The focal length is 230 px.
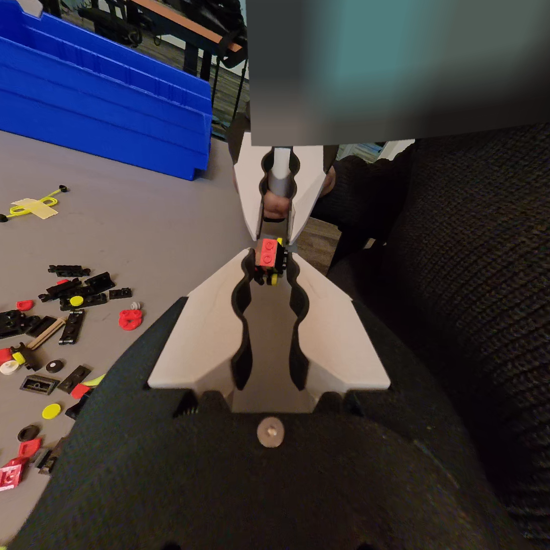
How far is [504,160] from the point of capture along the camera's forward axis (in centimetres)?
13.9

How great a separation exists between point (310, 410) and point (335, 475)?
0.555 feet

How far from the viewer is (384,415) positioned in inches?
2.24

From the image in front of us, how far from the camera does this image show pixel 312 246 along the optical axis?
5.417 feet

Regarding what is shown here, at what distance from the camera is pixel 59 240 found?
217 mm

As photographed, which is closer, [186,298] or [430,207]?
[186,298]

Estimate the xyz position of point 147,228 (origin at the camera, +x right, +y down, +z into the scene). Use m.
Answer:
(-0.148, -0.054, 0.268)

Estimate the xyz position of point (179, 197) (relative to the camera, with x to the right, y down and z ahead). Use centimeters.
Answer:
(-13.7, -11.1, 33.0)

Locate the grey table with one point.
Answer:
[134, 223]

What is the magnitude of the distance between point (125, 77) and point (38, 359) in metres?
0.485

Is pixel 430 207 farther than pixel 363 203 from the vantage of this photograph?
No

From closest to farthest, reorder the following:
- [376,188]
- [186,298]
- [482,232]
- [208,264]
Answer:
[186,298]
[482,232]
[208,264]
[376,188]

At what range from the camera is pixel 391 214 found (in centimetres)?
34.7

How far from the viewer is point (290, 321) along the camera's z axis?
0.252 m

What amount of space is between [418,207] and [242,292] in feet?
0.592

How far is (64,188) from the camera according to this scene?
0.256 meters

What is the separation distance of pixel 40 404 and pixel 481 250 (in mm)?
275

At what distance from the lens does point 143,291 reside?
0.699 ft
